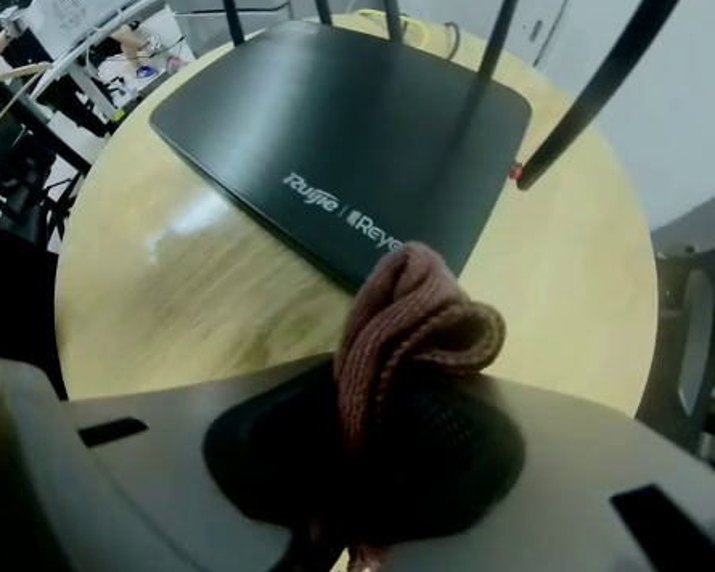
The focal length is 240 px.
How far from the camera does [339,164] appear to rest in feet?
0.351

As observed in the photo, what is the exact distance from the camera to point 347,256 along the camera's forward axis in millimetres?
100

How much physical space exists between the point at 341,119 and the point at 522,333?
16.3 centimetres

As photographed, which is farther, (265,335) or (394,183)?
(265,335)

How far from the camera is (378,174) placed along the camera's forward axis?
0.105 meters

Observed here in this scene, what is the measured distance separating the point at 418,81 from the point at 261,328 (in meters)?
0.183

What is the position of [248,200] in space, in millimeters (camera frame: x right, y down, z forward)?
(-54, -40, 106)

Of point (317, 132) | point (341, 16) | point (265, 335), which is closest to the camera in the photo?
point (317, 132)

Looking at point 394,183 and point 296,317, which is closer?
point 394,183

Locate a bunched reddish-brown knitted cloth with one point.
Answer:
(407, 317)

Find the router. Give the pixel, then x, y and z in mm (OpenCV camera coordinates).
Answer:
(335,143), at (-12, -72, 109)

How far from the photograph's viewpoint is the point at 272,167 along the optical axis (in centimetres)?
10.9

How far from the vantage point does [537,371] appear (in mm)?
126

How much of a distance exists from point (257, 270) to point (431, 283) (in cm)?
10.4

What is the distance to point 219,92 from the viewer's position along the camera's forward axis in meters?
0.124

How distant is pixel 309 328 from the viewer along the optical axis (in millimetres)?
136

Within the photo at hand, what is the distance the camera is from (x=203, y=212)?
0.152m

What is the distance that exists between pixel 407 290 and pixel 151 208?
205 mm

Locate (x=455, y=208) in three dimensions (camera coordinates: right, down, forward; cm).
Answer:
(4.5, -3.5, 10.1)
